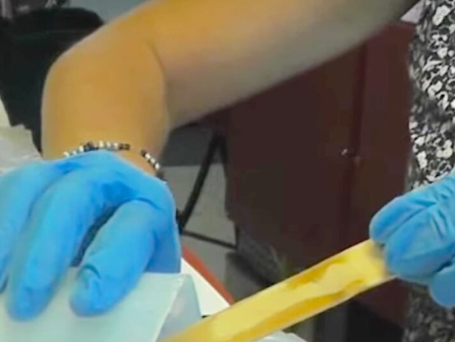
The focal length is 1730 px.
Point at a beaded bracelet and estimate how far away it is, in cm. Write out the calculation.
Position in the image: (115, 149)
Opposite edges: (65, 152), (159, 162)
Size in the image = √((159 − 65)² + (162 − 152)²) = 95 px
Real size ≈ 6.6 cm
Distance from the camera = focal length × real size ÷ size in the image = 1730 × 6.6 ÷ 95 = 120.2 cm
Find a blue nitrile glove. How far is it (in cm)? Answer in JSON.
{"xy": [59, 228], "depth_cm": 86.9}
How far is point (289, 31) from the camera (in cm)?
134.3
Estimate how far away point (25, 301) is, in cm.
85.3
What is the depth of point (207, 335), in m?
0.857
